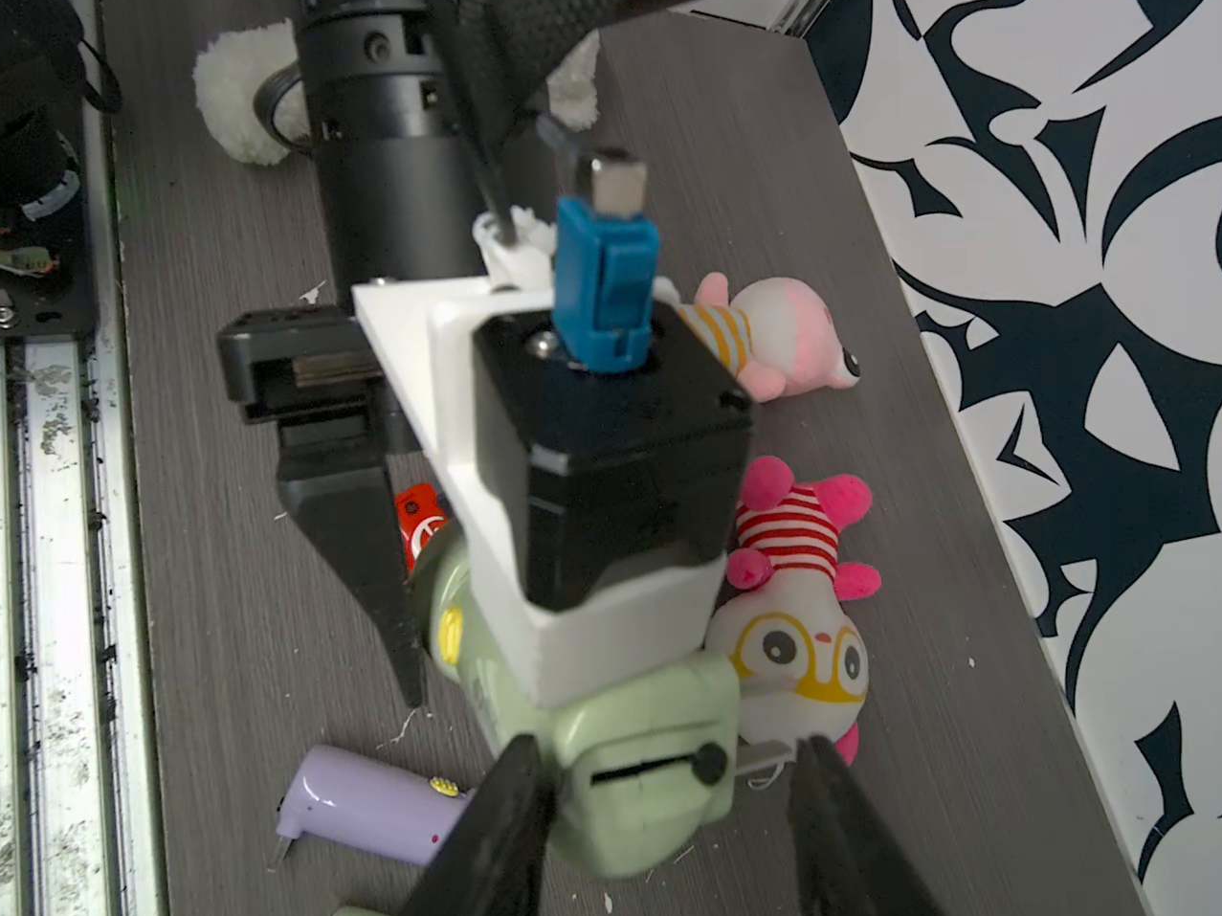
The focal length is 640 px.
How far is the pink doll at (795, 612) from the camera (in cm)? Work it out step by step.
Physical size ~ 17.7 cm
Edges: (774, 739), (817, 483)
Size in the image = sqrt((817 - 774)**2 + (739 - 483)**2) = 260 px
Distance from the camera = focal length * physical size / size in the image = 640 * 17.7 / 260 = 43.6 cm
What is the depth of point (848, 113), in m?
0.797
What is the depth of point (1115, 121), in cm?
56.5
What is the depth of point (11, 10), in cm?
28.8
